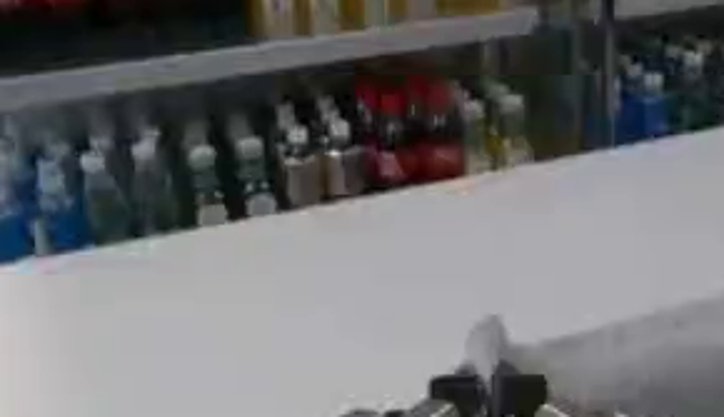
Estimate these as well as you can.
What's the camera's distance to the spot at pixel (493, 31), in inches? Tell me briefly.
From the lens, the spot at pixel (493, 31) is about 50 inches away.
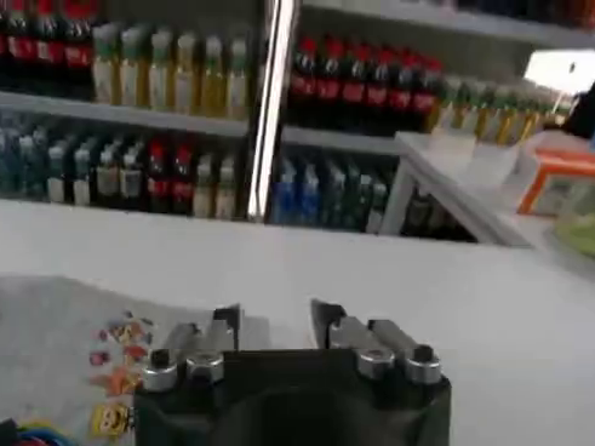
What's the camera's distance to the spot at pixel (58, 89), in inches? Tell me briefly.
From the lens, the spot at pixel (58, 89) is about 41 inches away.
